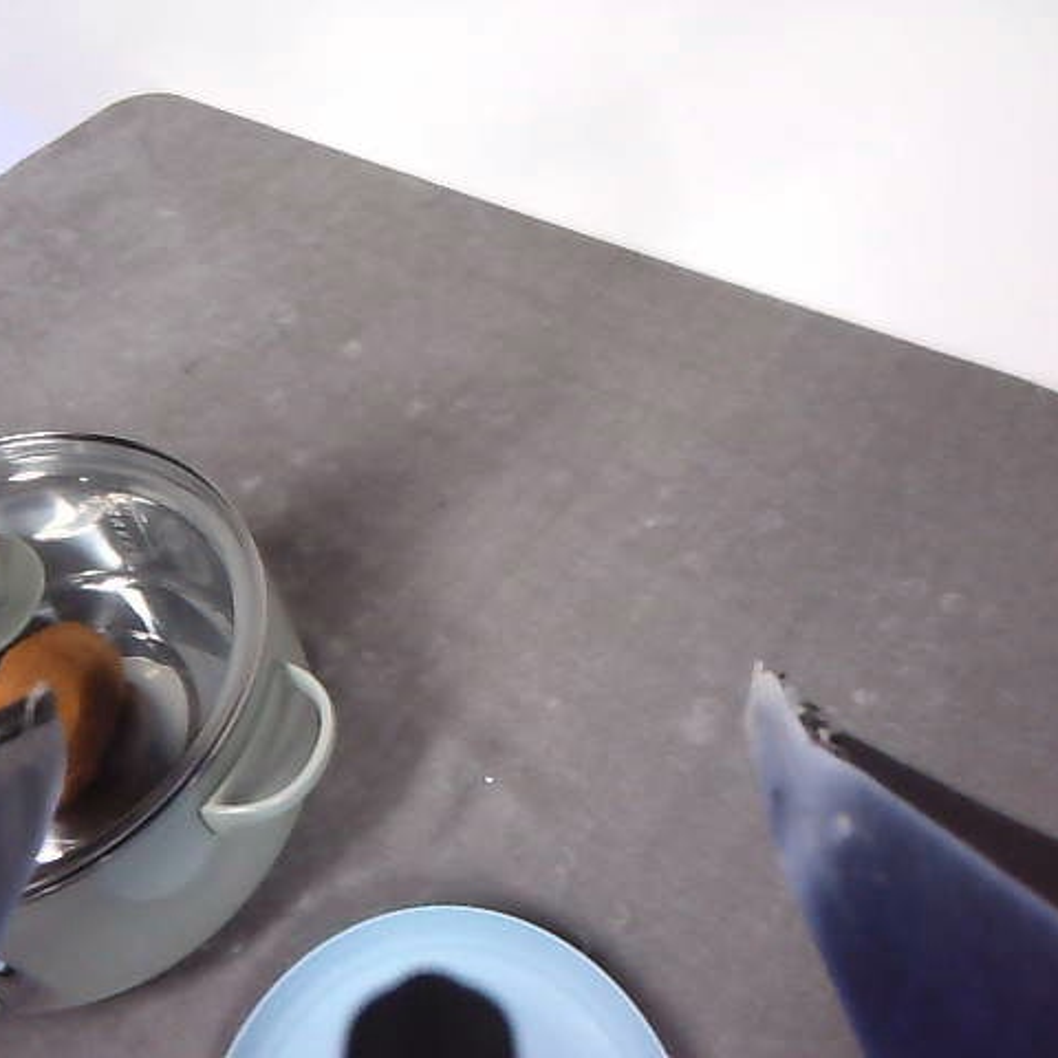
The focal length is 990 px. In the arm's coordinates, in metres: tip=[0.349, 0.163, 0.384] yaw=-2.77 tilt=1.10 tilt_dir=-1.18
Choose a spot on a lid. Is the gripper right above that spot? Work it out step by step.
Lid: pixel (133, 574)
Going straight down, the gripper lands: below the image
Offset right in the image ≈ -0.156 m
Offset up in the image ≈ 0.260 m
Image right, in the arm's axes = (cos(yaw), sin(yaw)) = (cos(-2.77), sin(-2.77)) = (-0.932, -0.363)
Image up, in the arm's axes = (-sin(yaw), cos(yaw)) = (0.363, -0.932)
Move = offset right × image right + offset up × image up = -0.156 × (-0.932, -0.363) + 0.260 × (0.363, -0.932) = (0.240, -0.186) m
New position = tip + move = (0.349, 0.163) + (0.240, -0.186) = (0.589, -0.023) m
Length of the move = √(0.240² + (-0.186)²) = 0.304 m
Lined up (within 0.02 m)? 0.304 ≥ 0.02, so no
